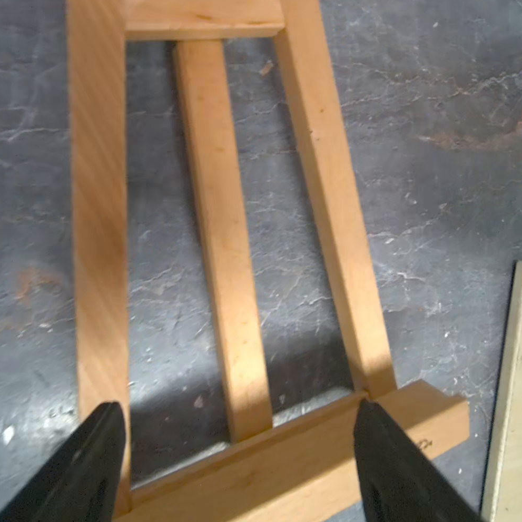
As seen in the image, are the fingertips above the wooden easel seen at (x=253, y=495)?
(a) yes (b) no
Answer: (a) yes
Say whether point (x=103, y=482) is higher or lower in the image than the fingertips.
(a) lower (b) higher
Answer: (a) lower
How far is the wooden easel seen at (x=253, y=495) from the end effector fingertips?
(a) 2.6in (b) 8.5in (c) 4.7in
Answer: (a) 2.6in
